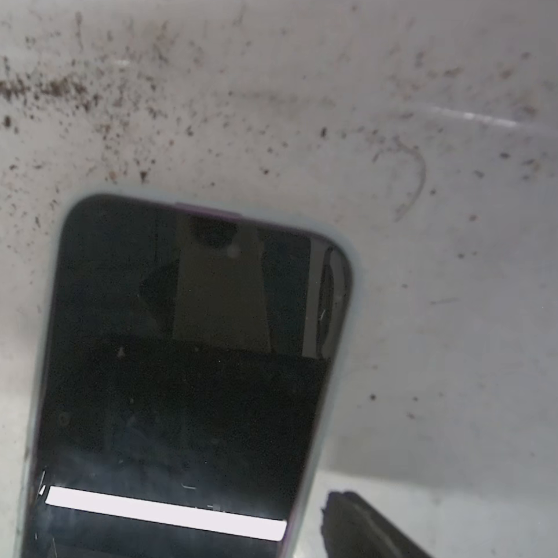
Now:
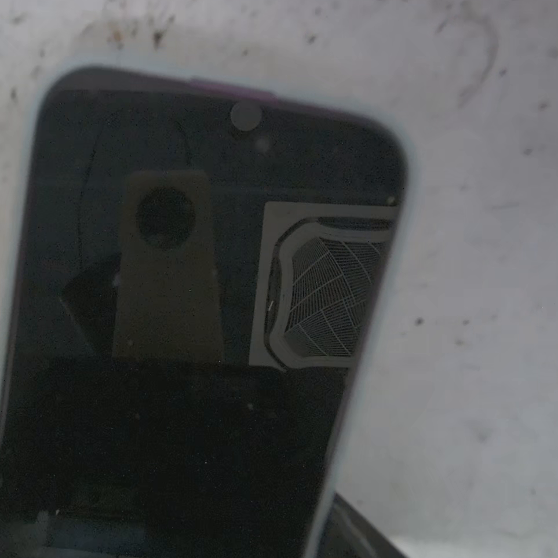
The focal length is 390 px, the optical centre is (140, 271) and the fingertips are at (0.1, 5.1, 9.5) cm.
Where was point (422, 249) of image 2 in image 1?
[370, 337]
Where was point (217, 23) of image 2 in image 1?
[189, 162]
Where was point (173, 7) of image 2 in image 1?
[154, 152]
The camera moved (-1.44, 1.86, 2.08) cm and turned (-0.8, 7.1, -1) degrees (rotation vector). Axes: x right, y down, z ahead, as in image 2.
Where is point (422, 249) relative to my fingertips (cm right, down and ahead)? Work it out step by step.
Same point in image 1: (370, 337)
Lens distortion: small
Without the rotation = (370, 337) rotated by (0.8, -7.1, 1) degrees = (308, 331)
Shift in x = 308 − 422 = -114 px
Pixels from centre = 308 − 140 = 168 px
Depth = (focal length × move right − pixels from centre × move ahead) ÷ shift = (390 × (-1.44) − 168 × 2.08) ÷ (-114) = (-561.6 − 349.44) ÷ (-114) = -911.04 ÷ (-114) = 8.0 cm
Right of the camera = (x − centre x) × depth ÷ focal length = (422 − 140) × 8.0 ÷ 390 = 5.8 cm
Down from the camera = (y − centre y) × depth ÷ focal length = (249 − 271) × 8.0 ÷ 390 = -0.5 cm
Offset = (right, down, depth) − fingertips = (5.8, -0.5, 8.0) − (0.1, 5.1, 9.5) = (5.7, -5.6, -1.5) cm
Between the fingers? no
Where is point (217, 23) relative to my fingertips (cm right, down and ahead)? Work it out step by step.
Same point in image 1: (189, 162)
Lens distortion: small
Without the rotation = (189, 162) rotated by (0.8, -7.1, 1) degrees = (142, 157)
Shift in y = 157 − 23 = 134 px
Pixels from centre = 157 − 271 = -114 px
Depth = (focal length × move down − pixels from centre × move ahead) ÷ shift = (390 × 1.86 − (-114) × 2.08) ÷ 134 = (725.4 − (-237.12)) ÷ 134 = 962.52 ÷ 134 = 7.2 cm
Right of the camera ≈ 1.4 cm
Down from the camera ≈ -4.3 cm
Offset = (right, down, depth) − fingertips = (1.4, -4.3, 7.2) − (0.1, 5.1, 9.5) = (1.3, -9.4, -2.3) cm
Between the fingers? no
